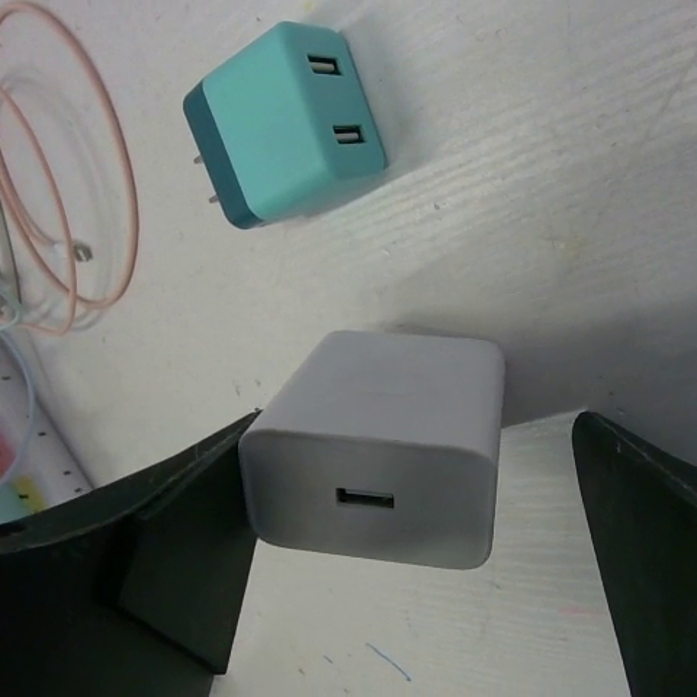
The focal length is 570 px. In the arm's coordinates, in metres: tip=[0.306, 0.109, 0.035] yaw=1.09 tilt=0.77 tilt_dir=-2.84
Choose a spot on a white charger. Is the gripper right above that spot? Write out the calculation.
White charger: at (369, 458)
Where the gripper would land: (423, 426)
Error right in the picture ~ 0.013 m (measured parallel to the ground, though from here the point appears left of the landing spot)
Error up in the picture ~ 0.012 m (measured parallel to the ground, though from here the point appears below the landing spot)
Picture right, in the arm's axes = (cos(yaw), sin(yaw)) = (cos(1.09), sin(1.09)) = (0.462, 0.887)
Picture up, in the arm's axes = (-sin(yaw), cos(yaw)) = (-0.887, 0.462)
Move = error right * picture right + error up * picture up = 0.013 * (0.462, 0.887) + 0.012 * (-0.887, 0.462) = (-0.005, 0.017) m
Target = tip + move = (0.306, 0.109) + (-0.005, 0.017) = (0.301, 0.126) m
Distance to move = sqrt((-0.005)**2 + 0.017**2) = 0.018 m
Lined up (within 0.02 m)? 0.018 < 0.02, so yes
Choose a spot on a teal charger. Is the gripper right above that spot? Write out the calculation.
Teal charger: at (279, 119)
Where the gripper would land: (423, 426)
Error right in the picture ~ -0.040 m
Error up in the picture ~ 0.075 m
Picture right, in the arm's axes = (cos(yaw), sin(yaw)) = (cos(1.09), sin(1.09)) = (0.462, 0.887)
Picture up, in the arm's axes = (-sin(yaw), cos(yaw)) = (-0.887, 0.462)
Move = error right * picture right + error up * picture up = -0.040 * (0.462, 0.887) + 0.075 * (-0.887, 0.462) = (-0.085, -0.001) m
Target = tip + move = (0.306, 0.109) + (-0.085, -0.001) = (0.221, 0.108) m
Distance to move = sqrt((-0.085)**2 + (-0.001)**2) = 0.085 m
Lined up (within 0.02 m)? 0.085 >= 0.02, so no
